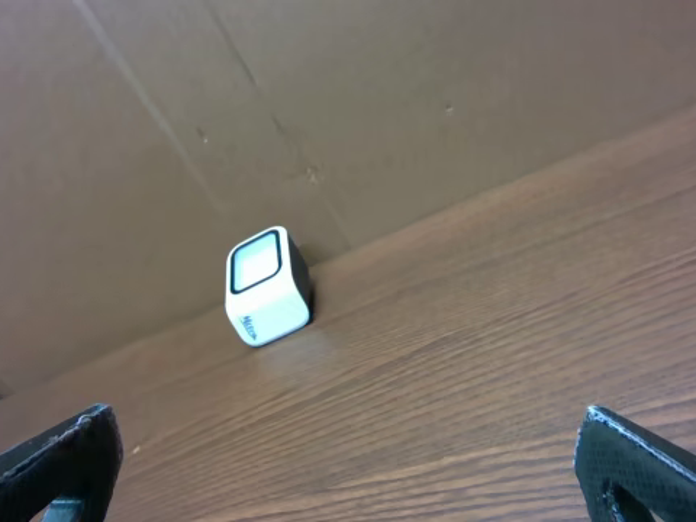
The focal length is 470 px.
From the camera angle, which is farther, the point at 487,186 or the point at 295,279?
the point at 487,186

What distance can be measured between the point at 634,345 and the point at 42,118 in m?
0.73

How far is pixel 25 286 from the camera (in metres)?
0.79

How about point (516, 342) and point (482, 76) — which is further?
point (482, 76)

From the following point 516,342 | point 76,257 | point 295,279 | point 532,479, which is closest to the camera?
point 532,479

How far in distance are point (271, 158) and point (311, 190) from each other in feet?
0.22

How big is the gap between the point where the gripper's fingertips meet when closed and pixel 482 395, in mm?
265

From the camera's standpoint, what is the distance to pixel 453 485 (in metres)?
0.29

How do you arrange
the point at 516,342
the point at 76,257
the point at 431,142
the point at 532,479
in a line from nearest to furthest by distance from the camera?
the point at 532,479, the point at 516,342, the point at 431,142, the point at 76,257

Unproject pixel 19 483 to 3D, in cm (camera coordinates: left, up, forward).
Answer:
(4.7, -3.2, 6.7)

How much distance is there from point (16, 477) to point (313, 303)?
20.61 inches

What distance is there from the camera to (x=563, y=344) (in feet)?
1.11

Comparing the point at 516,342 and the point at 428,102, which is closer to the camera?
the point at 516,342

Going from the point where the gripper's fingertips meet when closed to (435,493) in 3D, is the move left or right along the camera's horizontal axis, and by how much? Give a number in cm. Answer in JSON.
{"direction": "right", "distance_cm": 5.4}

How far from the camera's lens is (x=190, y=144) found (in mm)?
628

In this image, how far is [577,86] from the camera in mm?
538

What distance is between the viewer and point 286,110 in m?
0.59

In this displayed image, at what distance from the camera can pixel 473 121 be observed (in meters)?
0.57

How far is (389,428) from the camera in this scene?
352 millimetres

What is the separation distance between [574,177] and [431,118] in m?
0.18

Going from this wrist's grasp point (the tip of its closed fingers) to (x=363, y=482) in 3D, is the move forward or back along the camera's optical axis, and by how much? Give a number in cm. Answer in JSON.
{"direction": "forward", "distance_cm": 22.6}

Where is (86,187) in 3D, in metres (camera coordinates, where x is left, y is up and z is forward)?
(0.382, 0.107, 0.680)

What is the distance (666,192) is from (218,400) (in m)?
0.49

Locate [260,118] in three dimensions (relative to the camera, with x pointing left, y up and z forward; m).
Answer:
(0.112, 0.183, 0.600)

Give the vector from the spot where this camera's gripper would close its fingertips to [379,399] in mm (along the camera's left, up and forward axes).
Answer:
(-26, -78, 289)

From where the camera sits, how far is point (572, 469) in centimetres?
25.9

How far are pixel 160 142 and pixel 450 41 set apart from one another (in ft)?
1.29
